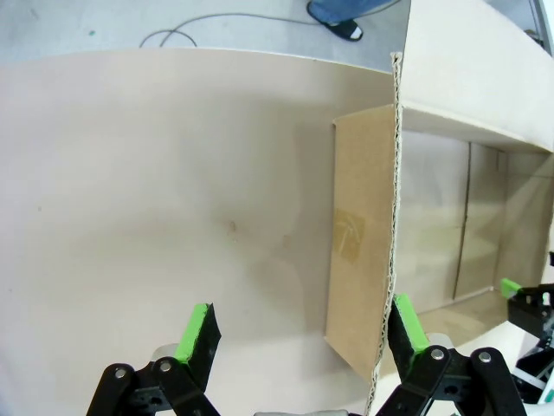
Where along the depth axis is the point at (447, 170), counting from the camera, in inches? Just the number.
15.0
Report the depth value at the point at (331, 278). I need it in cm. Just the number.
33.8
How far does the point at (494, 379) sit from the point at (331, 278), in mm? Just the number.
267
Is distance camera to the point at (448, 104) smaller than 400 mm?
Yes
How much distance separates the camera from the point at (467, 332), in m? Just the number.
0.333
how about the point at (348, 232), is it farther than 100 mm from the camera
Yes
